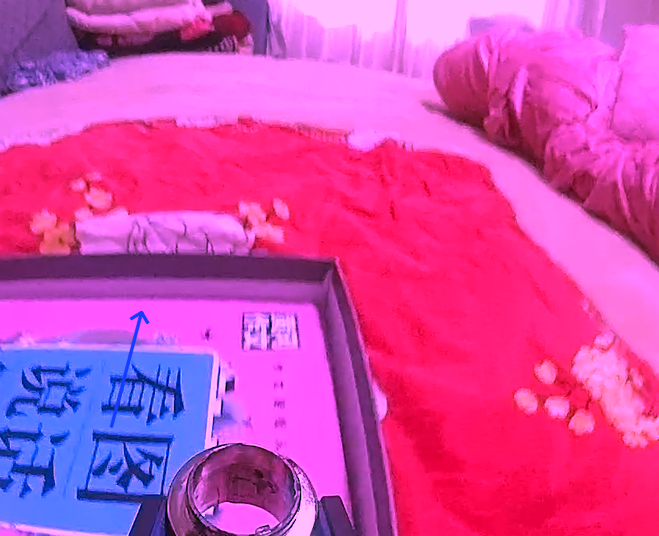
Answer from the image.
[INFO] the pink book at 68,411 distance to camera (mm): 195
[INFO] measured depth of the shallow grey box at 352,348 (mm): 227
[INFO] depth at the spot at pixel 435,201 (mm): 492
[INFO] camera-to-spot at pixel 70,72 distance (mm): 1216
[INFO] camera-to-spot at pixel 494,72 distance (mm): 883
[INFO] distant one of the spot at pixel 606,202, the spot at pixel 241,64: spot at pixel 241,64
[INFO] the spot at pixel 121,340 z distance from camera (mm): 246
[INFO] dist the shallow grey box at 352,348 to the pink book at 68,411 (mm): 140
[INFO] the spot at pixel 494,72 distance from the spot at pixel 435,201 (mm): 562
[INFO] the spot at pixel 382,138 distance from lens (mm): 644
